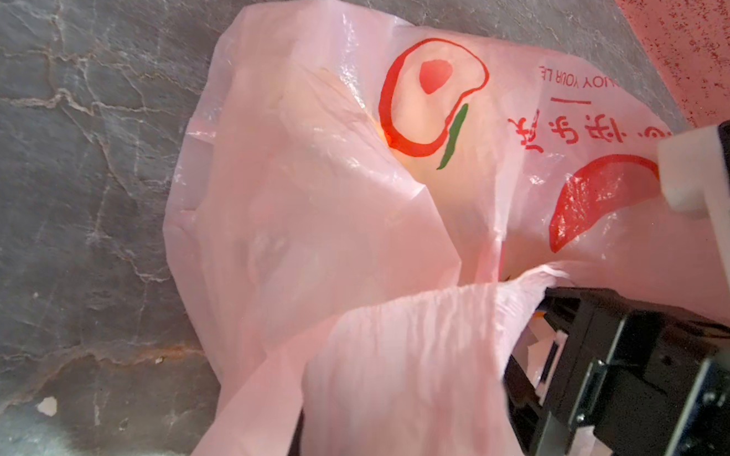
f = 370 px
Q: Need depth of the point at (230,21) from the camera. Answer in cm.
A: 17.7 centimeters
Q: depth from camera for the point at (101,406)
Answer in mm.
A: 143 millimeters
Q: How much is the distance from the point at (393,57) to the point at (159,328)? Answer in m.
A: 0.169 meters
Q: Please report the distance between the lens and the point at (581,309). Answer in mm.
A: 152 millimeters
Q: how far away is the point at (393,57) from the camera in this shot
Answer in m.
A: 0.199 meters
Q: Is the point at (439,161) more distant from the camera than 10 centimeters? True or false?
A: true
